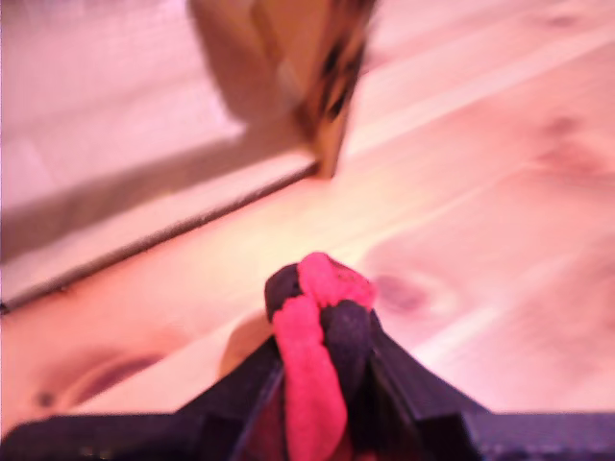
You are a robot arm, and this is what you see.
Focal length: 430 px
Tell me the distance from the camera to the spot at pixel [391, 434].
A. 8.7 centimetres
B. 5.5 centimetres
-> A
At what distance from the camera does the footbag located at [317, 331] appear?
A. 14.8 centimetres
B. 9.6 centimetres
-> B
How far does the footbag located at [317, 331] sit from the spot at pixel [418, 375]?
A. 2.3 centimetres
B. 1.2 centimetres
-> A
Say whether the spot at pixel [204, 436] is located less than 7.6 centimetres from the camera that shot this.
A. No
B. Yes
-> B
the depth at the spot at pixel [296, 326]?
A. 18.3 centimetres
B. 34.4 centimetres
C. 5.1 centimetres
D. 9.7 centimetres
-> D
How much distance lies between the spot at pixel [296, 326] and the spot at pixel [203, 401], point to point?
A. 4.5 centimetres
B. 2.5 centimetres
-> B
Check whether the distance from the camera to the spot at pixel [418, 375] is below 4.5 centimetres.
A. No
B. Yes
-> A
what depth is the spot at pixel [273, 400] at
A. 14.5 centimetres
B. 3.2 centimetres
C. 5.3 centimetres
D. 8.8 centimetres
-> D
